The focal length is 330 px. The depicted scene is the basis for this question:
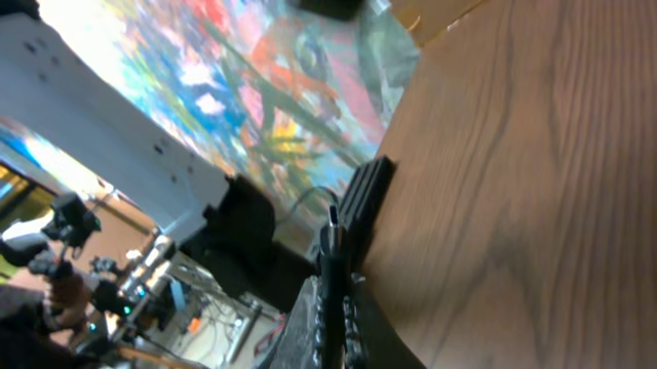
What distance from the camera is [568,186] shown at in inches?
9.26

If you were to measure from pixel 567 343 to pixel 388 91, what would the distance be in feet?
2.355

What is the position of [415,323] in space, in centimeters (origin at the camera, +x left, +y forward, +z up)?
(-7.1, 26.2, -11.1)

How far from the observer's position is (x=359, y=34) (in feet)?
2.412

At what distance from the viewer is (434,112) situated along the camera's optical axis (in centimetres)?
45.9

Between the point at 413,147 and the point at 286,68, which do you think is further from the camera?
the point at 286,68

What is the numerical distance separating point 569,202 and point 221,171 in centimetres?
28.1

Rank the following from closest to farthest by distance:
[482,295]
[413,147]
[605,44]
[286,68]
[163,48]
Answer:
[482,295]
[605,44]
[413,147]
[286,68]
[163,48]

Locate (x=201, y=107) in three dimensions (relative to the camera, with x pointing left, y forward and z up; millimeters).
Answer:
(467, 1253, 286)

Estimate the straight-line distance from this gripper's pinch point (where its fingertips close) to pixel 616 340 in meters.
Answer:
0.165

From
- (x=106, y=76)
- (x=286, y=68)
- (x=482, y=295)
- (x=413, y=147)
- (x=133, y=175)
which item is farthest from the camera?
(x=106, y=76)

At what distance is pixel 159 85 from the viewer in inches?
49.58

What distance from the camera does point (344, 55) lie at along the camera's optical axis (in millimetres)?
799

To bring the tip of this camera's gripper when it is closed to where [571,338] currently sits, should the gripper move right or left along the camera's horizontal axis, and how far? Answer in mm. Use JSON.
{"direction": "right", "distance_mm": 133}

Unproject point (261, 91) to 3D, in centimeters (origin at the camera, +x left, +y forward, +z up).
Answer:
(20.0, 103.4, 28.3)

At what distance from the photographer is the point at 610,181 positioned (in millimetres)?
214

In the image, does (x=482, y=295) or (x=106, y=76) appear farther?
(x=106, y=76)

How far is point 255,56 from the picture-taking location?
92.8cm

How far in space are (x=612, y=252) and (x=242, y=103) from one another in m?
1.076

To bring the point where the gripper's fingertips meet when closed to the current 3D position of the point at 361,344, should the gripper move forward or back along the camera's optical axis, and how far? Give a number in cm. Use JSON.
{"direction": "back", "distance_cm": 3.4}

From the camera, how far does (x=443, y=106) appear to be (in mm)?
449

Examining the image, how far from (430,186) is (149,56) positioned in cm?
115.4

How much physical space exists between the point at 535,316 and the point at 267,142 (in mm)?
1125

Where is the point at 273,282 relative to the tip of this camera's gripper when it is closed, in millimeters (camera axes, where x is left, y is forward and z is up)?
(51, 231, -63)

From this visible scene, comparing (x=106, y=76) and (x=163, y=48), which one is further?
(x=106, y=76)

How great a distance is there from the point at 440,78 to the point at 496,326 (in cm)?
39.8

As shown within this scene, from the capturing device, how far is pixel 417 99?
0.527m
